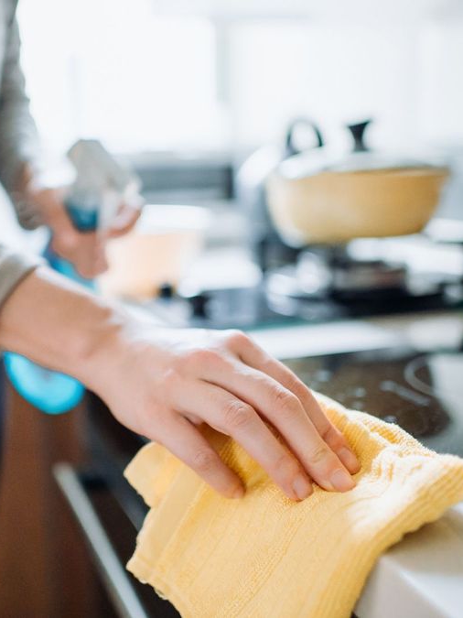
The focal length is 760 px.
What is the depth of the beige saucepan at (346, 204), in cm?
82.1
